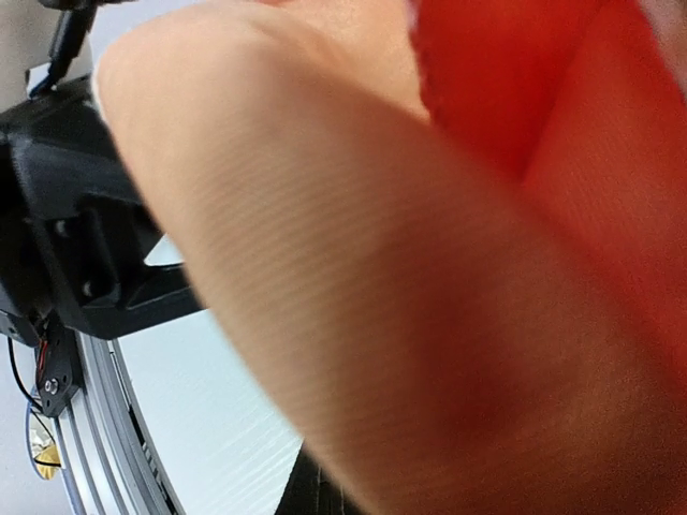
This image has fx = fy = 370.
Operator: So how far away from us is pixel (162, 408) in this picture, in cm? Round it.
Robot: 21 centimeters
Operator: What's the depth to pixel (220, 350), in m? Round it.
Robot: 0.21 meters
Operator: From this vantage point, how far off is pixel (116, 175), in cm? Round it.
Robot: 7 centimeters
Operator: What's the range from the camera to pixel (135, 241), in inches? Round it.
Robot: 4 inches
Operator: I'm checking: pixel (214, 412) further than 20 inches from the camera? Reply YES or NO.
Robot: NO
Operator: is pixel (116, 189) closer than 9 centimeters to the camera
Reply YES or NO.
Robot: YES
